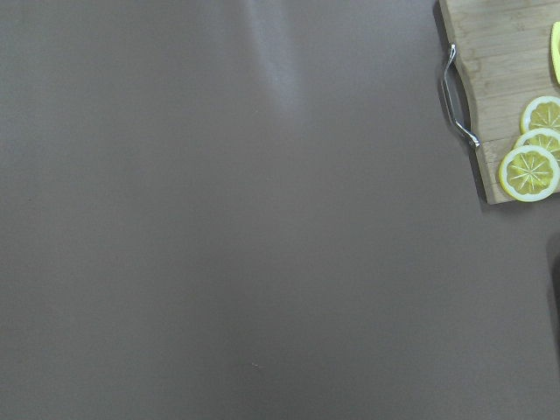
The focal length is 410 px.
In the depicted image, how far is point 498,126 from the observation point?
0.421 m

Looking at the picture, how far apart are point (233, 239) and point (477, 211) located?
0.855ft

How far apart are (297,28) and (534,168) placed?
0.289 meters

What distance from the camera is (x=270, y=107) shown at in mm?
444

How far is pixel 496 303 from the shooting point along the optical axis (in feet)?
1.389

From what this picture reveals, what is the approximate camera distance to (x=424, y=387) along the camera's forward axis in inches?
16.37

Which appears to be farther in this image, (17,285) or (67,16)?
(67,16)

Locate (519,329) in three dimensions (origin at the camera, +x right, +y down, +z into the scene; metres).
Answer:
(0.248, 0.121, 0.421)

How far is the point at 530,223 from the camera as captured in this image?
1.411 ft

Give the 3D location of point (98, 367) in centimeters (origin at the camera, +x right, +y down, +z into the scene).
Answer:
(-18.7, 15.9, 41.8)

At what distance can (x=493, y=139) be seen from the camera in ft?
1.378

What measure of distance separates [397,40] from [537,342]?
35.3cm

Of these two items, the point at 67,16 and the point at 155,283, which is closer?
the point at 155,283

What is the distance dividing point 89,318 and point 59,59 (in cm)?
28.6

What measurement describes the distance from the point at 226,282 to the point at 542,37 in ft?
1.392

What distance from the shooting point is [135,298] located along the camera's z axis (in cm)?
42.5

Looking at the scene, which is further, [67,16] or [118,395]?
[67,16]

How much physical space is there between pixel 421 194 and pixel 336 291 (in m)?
0.137

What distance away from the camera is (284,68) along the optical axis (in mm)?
448

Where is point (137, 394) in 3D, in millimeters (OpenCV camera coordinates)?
(-146, 186, 415)

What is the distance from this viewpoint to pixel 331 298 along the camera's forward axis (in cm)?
42.5
